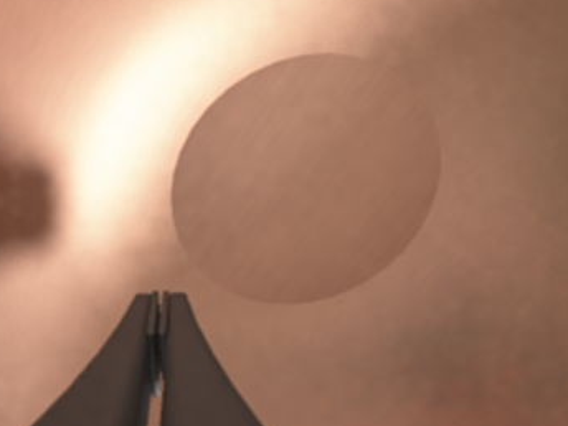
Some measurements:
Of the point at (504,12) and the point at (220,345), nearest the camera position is the point at (504,12).
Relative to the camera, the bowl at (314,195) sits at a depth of 147 millimetres.
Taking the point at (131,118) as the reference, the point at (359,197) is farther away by 31 millimetres.
